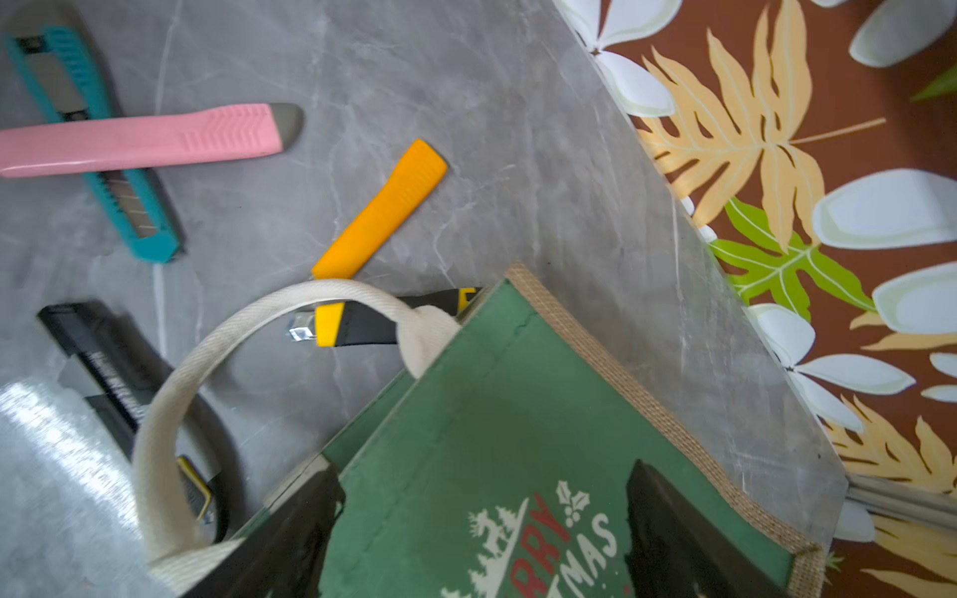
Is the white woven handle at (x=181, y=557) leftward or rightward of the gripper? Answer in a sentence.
Compared with the jaws, the white woven handle at (x=181, y=557) is off to the left.
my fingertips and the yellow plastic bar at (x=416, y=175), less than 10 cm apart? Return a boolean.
false
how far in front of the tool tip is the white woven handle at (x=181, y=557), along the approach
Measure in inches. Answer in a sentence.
To be level with the white woven handle at (x=181, y=557), the gripper must still advance 0.4 in.
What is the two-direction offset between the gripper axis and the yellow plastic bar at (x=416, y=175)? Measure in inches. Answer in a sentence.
To line the gripper up with the yellow plastic bar at (x=416, y=175) in its own frame, it should move 2.0 in left and 1.9 in up.
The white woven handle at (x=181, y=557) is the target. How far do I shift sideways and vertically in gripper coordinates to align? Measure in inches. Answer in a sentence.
To center the white woven handle at (x=181, y=557) on the tool axis, the gripper moves 4.4 in left and 2.0 in down.
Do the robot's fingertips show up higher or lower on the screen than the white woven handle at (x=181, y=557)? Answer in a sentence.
The robot's fingertips are higher in the picture.
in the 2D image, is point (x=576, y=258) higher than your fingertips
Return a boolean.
True.
